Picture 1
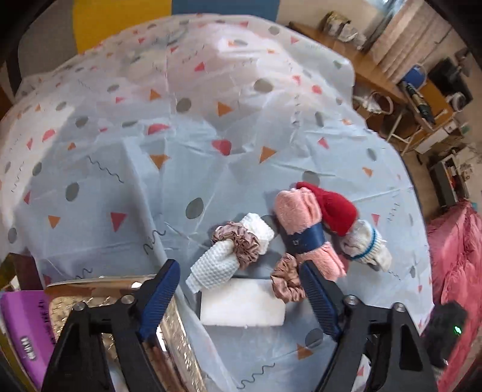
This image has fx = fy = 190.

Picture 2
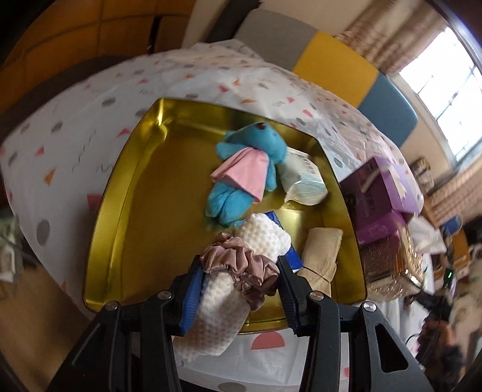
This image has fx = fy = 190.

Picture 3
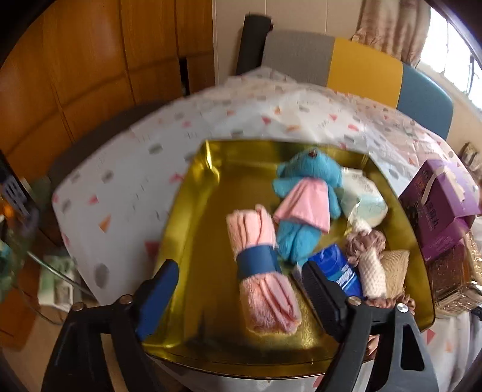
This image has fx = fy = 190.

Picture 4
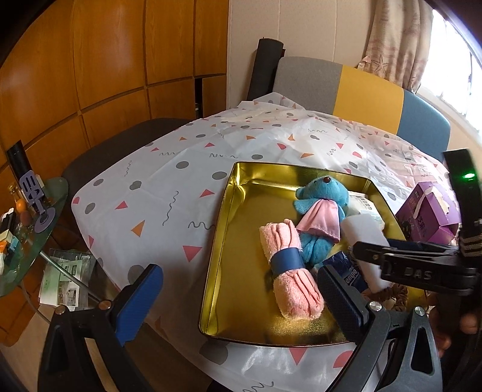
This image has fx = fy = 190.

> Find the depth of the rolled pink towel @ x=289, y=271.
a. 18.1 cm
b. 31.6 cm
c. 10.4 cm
a. 18.1 cm
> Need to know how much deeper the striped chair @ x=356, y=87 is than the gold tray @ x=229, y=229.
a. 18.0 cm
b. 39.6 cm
b. 39.6 cm
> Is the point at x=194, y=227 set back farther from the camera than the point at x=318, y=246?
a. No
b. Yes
b. Yes
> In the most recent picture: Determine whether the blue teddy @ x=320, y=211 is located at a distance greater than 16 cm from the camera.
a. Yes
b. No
a. Yes
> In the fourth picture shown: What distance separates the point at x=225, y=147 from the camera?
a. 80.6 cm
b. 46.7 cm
b. 46.7 cm
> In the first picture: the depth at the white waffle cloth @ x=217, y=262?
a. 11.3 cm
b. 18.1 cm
b. 18.1 cm
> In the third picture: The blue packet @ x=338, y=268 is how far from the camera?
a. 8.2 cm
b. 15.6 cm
b. 15.6 cm
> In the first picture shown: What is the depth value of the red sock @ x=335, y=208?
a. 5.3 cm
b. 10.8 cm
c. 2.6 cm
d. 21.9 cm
d. 21.9 cm
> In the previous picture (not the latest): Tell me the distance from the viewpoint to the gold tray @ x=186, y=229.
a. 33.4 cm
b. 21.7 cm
b. 21.7 cm
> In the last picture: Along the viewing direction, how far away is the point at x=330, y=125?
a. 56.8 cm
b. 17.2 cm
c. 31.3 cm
a. 56.8 cm
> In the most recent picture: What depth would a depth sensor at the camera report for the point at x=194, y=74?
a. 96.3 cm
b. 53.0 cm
a. 96.3 cm
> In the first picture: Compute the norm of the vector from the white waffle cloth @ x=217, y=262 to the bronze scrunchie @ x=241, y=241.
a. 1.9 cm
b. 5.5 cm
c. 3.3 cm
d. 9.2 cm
c. 3.3 cm
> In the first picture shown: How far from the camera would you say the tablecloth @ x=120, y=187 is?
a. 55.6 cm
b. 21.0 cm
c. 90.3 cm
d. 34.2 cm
b. 21.0 cm
